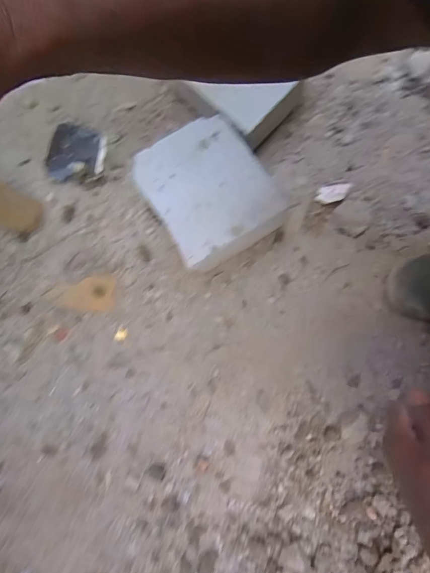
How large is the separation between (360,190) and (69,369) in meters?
0.536

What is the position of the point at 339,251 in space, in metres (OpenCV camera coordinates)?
(0.197, -0.056, 0.538)

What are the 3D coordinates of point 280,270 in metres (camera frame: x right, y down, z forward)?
(0.103, -0.025, 0.533)

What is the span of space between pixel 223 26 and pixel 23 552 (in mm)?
613

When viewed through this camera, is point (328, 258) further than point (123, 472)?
Yes

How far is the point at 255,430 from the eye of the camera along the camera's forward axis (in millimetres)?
497

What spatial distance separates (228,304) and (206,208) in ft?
0.492

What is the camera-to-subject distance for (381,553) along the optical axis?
0.449m

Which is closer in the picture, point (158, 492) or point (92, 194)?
point (158, 492)

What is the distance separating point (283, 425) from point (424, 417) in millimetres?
228

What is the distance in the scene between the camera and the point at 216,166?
0.493 metres

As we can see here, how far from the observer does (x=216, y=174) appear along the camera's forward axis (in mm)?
491

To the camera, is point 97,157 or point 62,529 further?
point 97,157

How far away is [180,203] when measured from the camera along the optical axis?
0.484 meters

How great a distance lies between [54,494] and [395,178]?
698mm

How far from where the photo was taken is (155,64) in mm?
208

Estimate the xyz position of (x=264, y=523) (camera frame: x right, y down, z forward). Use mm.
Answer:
(68, 330, 472)

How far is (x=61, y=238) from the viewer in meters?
0.553

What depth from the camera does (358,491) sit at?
473 millimetres

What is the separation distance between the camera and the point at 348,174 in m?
0.563

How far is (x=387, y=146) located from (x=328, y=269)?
0.782 feet
